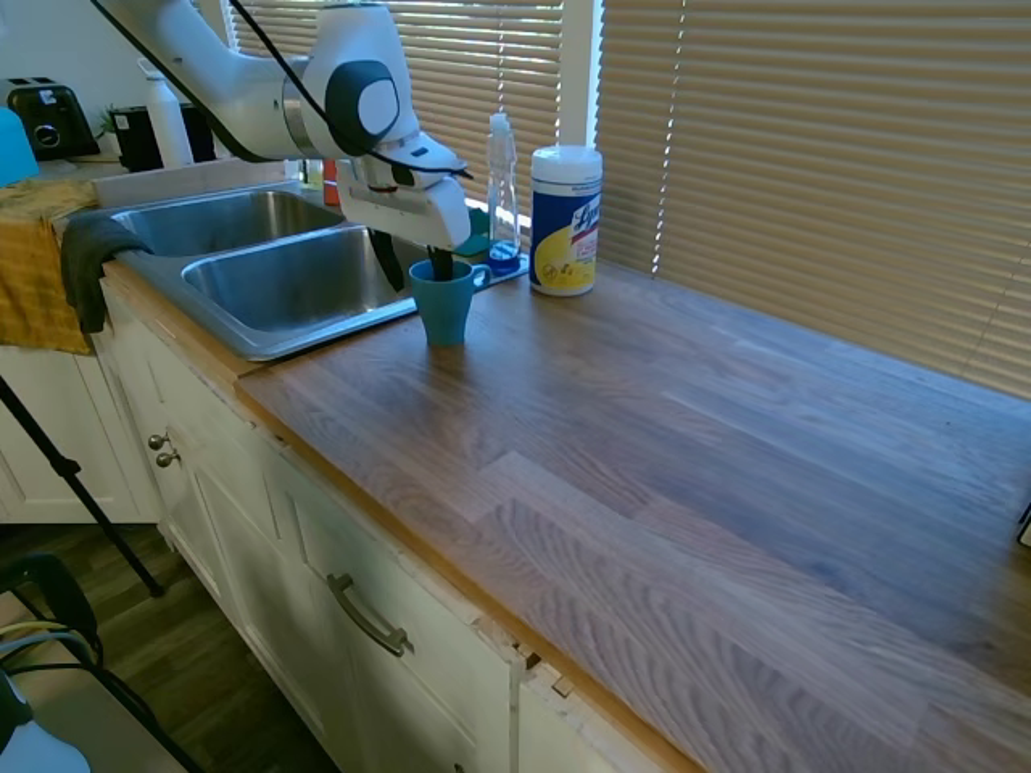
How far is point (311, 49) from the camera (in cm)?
58.6
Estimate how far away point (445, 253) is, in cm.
76.7
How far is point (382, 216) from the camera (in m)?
0.771
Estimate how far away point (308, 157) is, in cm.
62.1
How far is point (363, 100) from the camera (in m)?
0.582
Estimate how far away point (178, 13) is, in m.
0.518
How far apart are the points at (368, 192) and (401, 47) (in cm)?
17.4
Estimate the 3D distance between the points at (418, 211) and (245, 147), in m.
0.190
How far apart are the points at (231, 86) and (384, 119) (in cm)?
14.3
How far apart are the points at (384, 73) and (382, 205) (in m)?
0.179
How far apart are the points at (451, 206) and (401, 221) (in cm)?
8.4
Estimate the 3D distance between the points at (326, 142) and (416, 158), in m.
0.118
